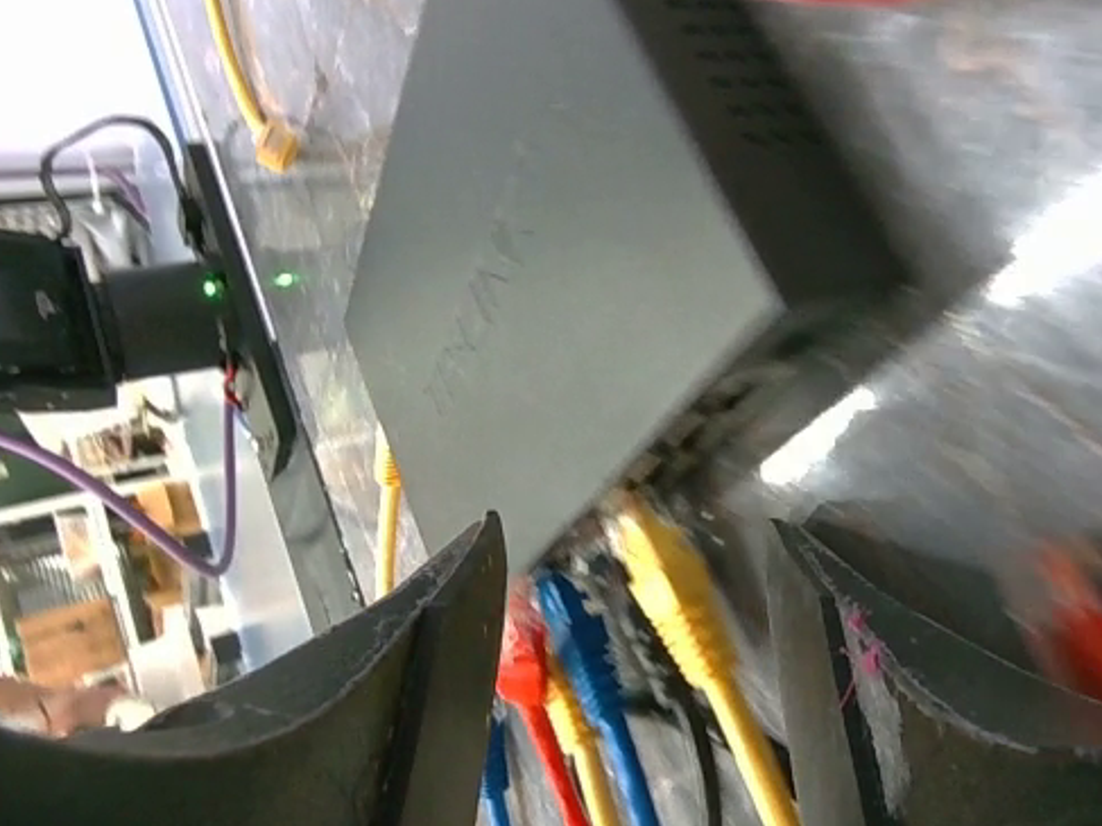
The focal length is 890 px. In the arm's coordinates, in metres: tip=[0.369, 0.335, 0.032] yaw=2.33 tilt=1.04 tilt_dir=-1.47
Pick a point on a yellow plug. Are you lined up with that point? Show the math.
Yellow plug: pixel (668, 569)
Going straight down, the gripper lands at: (740, 510)
Gap right in the picture ≈ -0.005 m
Gap up in the picture ≈ -0.009 m
Picture right, in the arm's axes = (cos(yaw), sin(yaw)) = (cos(2.33), sin(2.33)) = (-0.688, 0.725)
Picture up, in the arm's axes = (-sin(yaw), cos(yaw)) = (-0.725, -0.688)
Move = gap right × picture right + gap up × picture up = -0.005 × (-0.688, 0.725) + (-0.009) × (-0.725, -0.688) = (0.010, 0.003) m
Goal = tip + move = (0.369, 0.335) + (0.010, 0.003) = (0.379, 0.338) m
Distance to move = √(0.010² + 0.003²) = 0.010 m
Lined up (within 0.02 m)? 0.010 < 0.02, so yes
